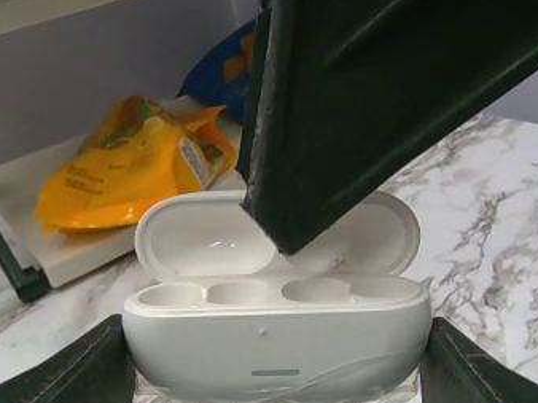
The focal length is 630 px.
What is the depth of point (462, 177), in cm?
61.5
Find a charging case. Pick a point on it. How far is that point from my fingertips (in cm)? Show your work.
Where the fingertips would meet: pixel (279, 334), depth ~ 14.9 cm
Charging case: pixel (244, 327), depth ~ 12.6 cm
Forward = object depth - fingertip depth = 12.6 - 14.9 = -2.3 cm
Right of the fingertips ~ -0.6 cm
Down from the fingertips ~ -0.4 cm
Straight-line distance = sqrt(forward**2 + right**2 + down**2) = sqrt((-2.3)**2 + (-0.6)**2 + (-0.4)**2) = 2.4 cm
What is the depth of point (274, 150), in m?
0.12
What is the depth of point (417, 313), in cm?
12.9
